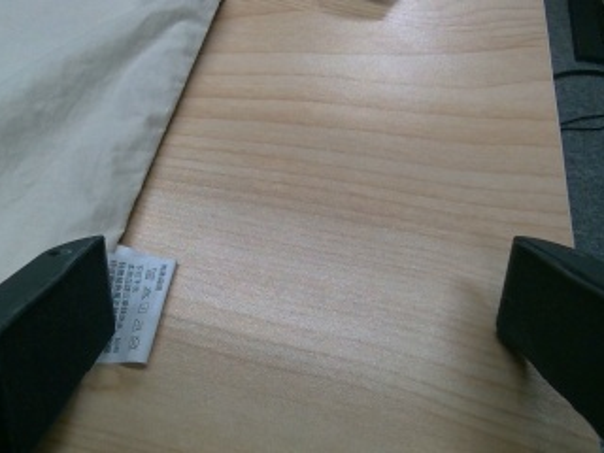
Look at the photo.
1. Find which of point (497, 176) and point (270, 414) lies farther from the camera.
point (497, 176)
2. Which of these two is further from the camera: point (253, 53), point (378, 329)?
point (253, 53)
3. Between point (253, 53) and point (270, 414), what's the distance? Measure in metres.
0.113 m
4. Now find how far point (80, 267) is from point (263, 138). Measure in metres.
0.069 m
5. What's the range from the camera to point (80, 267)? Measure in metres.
0.072 m
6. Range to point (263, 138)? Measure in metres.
0.125 m
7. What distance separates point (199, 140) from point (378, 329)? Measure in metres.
0.075 m
